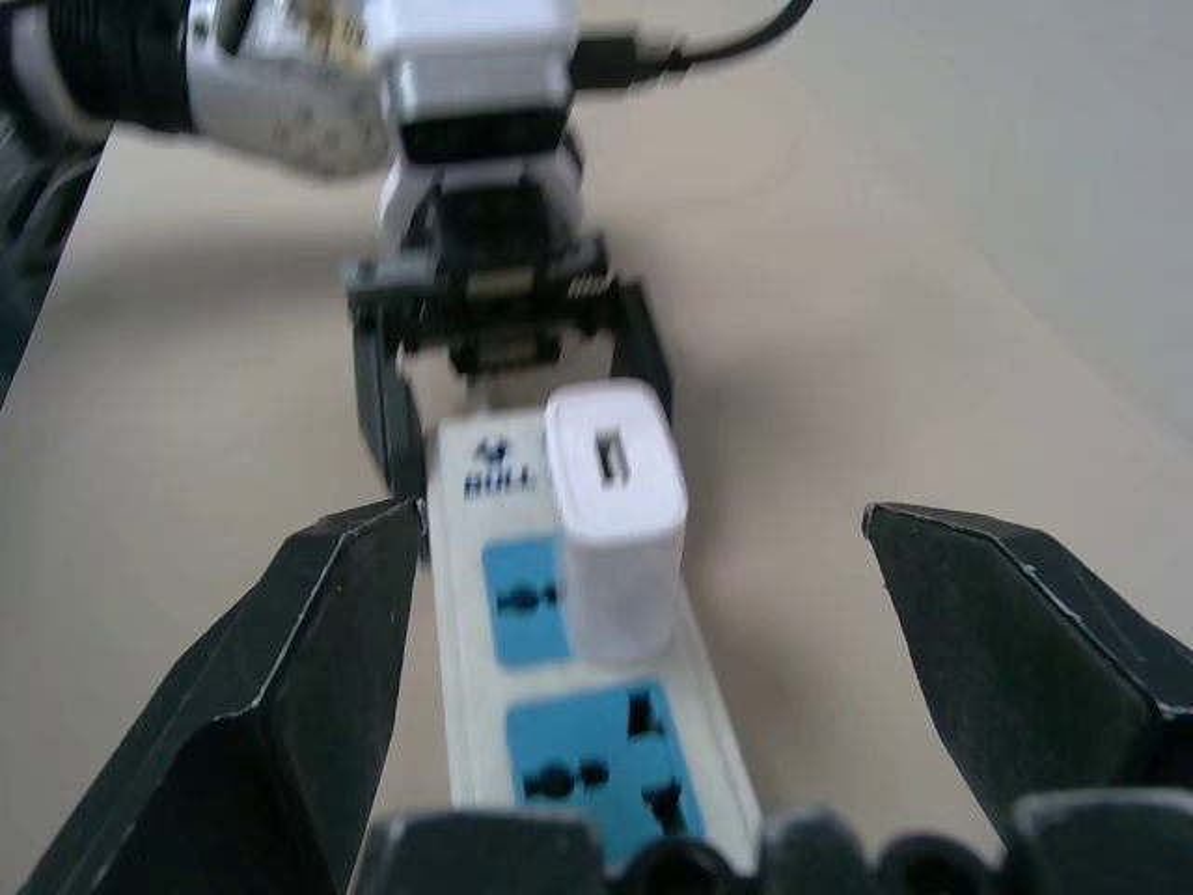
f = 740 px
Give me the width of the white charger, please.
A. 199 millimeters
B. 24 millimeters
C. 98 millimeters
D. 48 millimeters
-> B.
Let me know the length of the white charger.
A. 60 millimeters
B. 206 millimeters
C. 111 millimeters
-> A.
